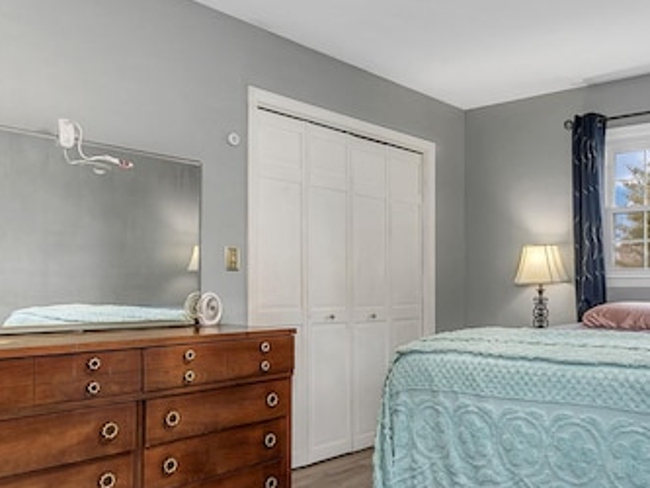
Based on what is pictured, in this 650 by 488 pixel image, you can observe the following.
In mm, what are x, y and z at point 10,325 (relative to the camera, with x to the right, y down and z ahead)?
(-1175, 321, 2628)

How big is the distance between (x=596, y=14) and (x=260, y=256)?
224cm

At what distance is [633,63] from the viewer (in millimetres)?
3795

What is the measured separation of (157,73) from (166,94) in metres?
0.10

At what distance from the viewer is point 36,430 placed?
217 cm

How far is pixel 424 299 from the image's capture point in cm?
462

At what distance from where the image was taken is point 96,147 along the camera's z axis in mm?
2933

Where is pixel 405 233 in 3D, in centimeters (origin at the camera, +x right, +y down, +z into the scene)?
(60, -8, 453)

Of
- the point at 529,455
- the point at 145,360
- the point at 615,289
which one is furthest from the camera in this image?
the point at 615,289

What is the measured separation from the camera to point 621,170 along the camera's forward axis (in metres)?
4.12

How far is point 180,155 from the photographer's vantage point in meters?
3.28

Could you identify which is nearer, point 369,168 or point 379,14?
point 379,14

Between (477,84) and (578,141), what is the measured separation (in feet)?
2.71

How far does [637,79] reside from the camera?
4001mm

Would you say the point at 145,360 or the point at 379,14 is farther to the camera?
the point at 379,14

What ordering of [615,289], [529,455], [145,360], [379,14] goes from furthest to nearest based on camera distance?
[615,289], [379,14], [145,360], [529,455]

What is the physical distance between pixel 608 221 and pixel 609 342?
2.12 m

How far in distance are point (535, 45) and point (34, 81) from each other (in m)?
2.58

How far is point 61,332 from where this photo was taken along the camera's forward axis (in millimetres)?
2735

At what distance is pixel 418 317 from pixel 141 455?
102 inches

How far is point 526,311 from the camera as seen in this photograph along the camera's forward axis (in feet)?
14.8

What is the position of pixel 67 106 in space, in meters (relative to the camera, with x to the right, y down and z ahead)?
(-1.06, -0.57, 2.92)

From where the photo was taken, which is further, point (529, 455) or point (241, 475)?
point (241, 475)
